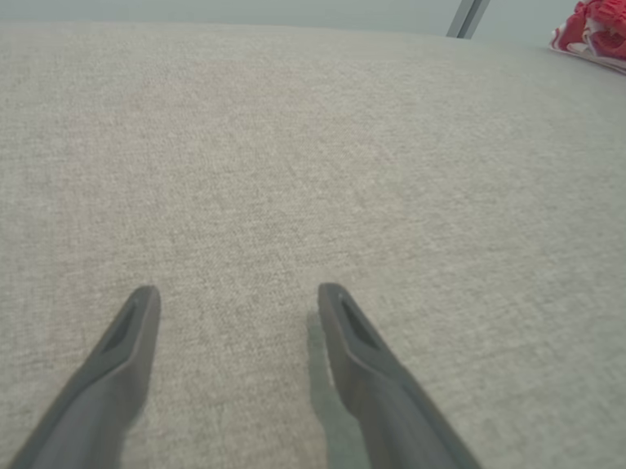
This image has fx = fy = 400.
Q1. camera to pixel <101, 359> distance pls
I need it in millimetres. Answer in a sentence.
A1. Judging by eye, pixel <101, 359> is 68 millimeters from the camera.

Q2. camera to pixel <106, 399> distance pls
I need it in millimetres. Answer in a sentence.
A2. Judging by eye, pixel <106, 399> is 61 millimeters from the camera.

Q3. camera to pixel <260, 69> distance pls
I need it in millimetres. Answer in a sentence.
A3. Judging by eye, pixel <260, 69> is 216 millimeters from the camera.

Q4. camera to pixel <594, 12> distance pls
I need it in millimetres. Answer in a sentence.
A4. Judging by eye, pixel <594, 12> is 425 millimeters from the camera.

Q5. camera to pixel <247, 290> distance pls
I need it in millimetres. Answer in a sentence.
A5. Judging by eye, pixel <247, 290> is 108 millimeters from the camera.

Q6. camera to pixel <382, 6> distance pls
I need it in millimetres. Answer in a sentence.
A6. Judging by eye, pixel <382, 6> is 688 millimeters from the camera.

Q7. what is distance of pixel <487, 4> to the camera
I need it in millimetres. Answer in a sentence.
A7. Along the camera's viewing axis, pixel <487, 4> is 773 millimeters out.

